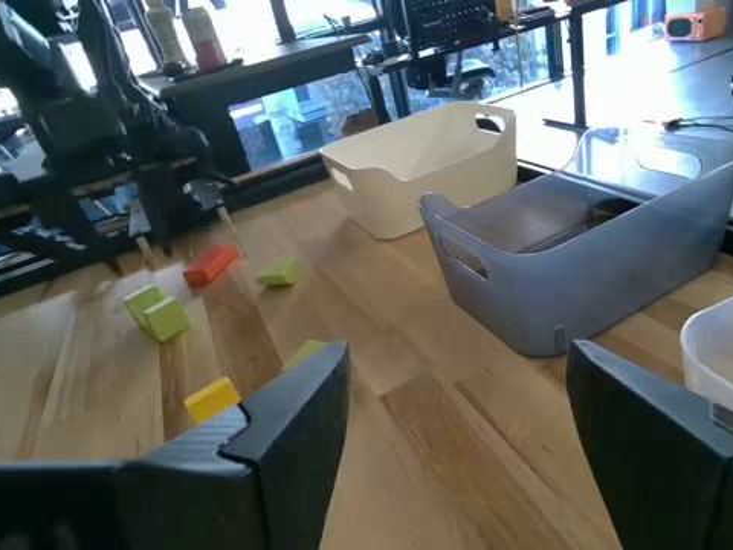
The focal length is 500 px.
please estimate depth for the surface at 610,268 28.5 cm
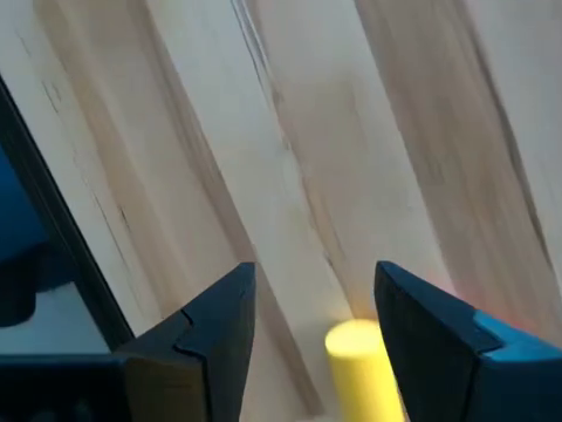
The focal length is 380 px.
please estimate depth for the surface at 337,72 17.2 cm
